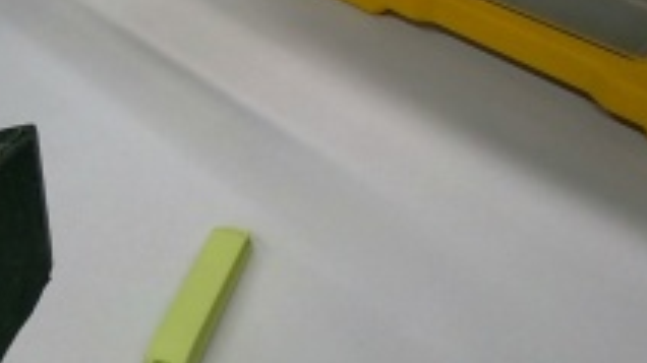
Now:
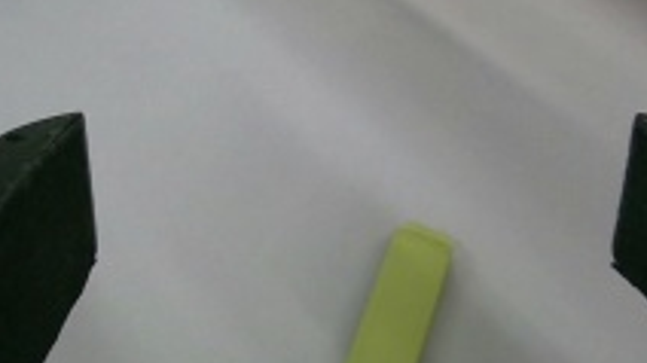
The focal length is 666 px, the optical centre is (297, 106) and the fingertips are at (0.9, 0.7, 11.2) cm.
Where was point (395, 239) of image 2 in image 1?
[213, 233]
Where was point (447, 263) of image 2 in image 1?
[244, 243]
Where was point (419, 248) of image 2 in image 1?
[226, 236]
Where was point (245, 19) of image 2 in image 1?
[137, 122]
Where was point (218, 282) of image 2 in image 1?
[105, 272]
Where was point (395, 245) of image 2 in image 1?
[212, 236]
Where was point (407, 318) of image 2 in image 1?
[215, 270]
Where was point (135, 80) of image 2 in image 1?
[61, 161]
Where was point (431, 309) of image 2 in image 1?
[231, 265]
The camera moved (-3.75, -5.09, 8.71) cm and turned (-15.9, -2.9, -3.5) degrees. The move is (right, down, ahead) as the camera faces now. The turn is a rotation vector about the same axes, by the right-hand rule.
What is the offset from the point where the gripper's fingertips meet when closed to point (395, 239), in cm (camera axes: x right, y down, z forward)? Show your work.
In image 1: (213, 233)
Lens distortion: small
With the camera's turn undone = (213, 233) rotated by (15.9, 2.9, 3.5) degrees = (246, 42)
Shift in y = 42 - 239 = -197 px
Pixels from centre = 42 - 106 = -64 px
Depth = (focal length · move down - pixels from centre · move ahead) / shift = (666 · (-5.09) - (-64) · 8.71) / (-197) = (-3389.94 - (-557.44)) / (-197) = -2832.5 / (-197) = 14.4 cm
Right of the camera = (x - centre x) · depth / focal length = (395 - 297) · 14.4 / 666 = 2.1 cm
Down from the camera = (y - centre y) · depth / focal length = (239 - 106) · 14.4 / 666 = 2.9 cm
Offset = (right, down, depth) - fingertips = (2.1, 2.9, 14.4) - (0.9, 0.7, 11.2) = (1.2, 2.2, 3.2) cm
If I closed now, would that point be between the fingertips? no
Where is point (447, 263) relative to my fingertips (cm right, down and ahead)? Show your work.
In image 1: (244, 243)
Lens distortion: small
With the camera's turn undone = (244, 243) rotated by (15.9, 2.9, 3.5) degrees = (276, 54)
Shift in y = 54 - 263 = -209 px
Pixels from centre = 54 - 106 = -52 px
Depth = (focal length · move down - pixels from centre · move ahead) / shift = (666 · (-5.09) - (-52) · 8.71) / (-209) = (-3389.94 - (-452.92)) / (-209) = -2937.02 / (-209) = 14.1 cm
Right of the camera = (x - centre x) · depth / focal length = (447 - 297) · 14.1 / 666 = 3.2 cm
Down from the camera = (y - centre y) · depth / focal length = (263 - 106) · 14.1 / 666 = 3.3 cm
Offset = (right, down, depth) - fingertips = (3.2, 3.3, 14.1) - (0.9, 0.7, 11.2) = (2.3, 2.6, 2.9) cm
If I closed now, would that point be between the fingertips? no
